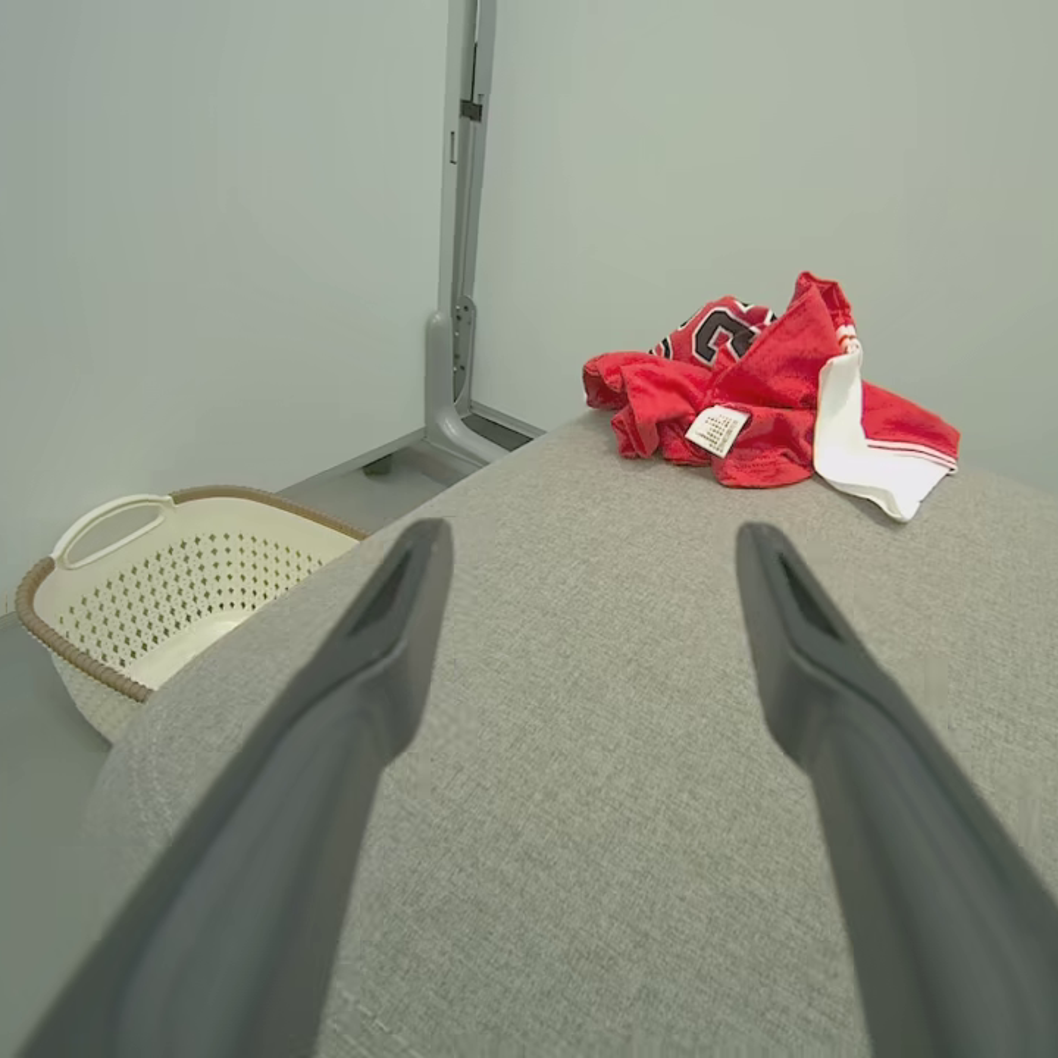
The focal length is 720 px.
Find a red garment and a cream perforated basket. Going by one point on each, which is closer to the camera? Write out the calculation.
Red garment: pixel (738, 357), depth ≈ 44.9 cm
Cream perforated basket: pixel (131, 607), depth ≈ 67.8 cm
Comparison: 44.9 < 67.8
Closer: red garment
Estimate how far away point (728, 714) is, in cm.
27.1
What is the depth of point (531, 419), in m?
1.089
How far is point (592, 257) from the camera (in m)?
0.933
